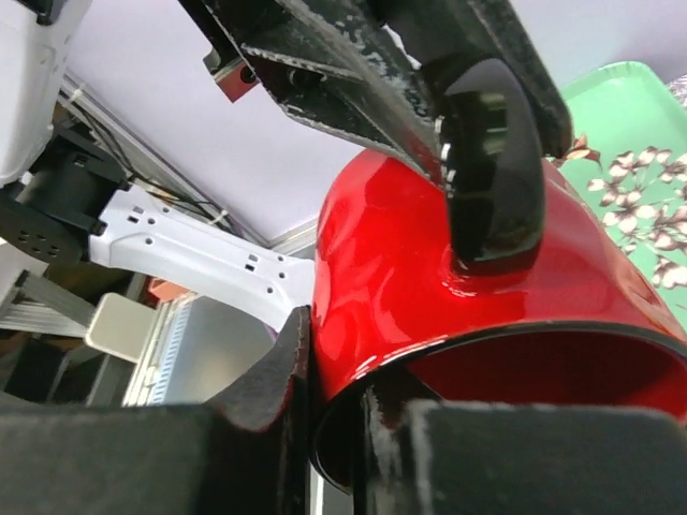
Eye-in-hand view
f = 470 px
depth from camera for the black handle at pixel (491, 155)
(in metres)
Close to 0.075 m.
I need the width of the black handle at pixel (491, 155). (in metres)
Around 0.016 m across.
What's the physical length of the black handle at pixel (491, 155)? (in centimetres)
Around 3.9 cm, longest side.
